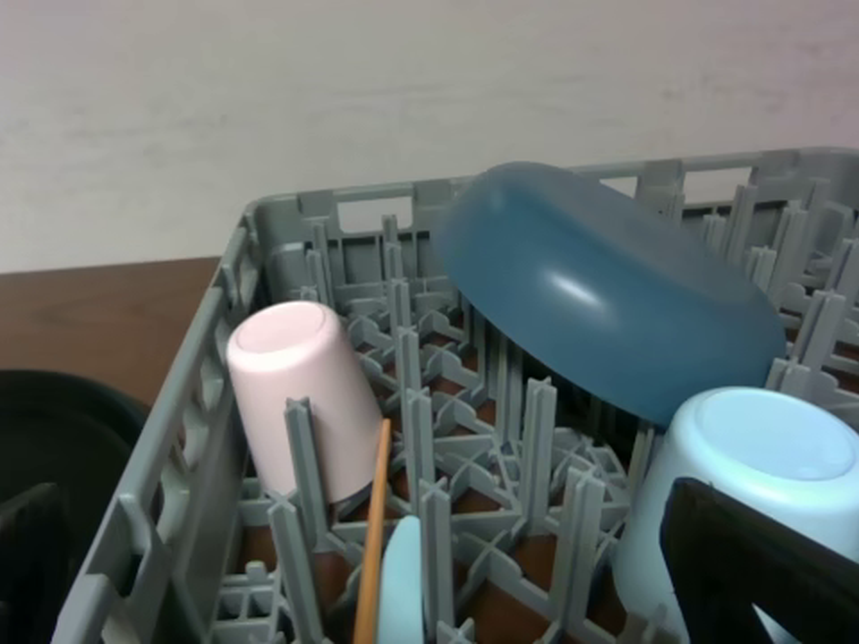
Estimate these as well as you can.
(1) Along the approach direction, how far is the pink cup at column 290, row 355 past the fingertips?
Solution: 15.9 centimetres.
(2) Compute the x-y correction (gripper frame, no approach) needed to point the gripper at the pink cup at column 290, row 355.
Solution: 3.5 centimetres to the left / 5.2 centimetres down.
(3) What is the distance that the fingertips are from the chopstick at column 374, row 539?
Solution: 16.5 centimetres.
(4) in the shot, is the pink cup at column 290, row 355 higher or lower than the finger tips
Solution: Higher.
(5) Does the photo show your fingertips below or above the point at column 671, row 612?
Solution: Above.
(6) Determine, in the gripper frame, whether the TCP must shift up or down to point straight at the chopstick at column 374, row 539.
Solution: Down.
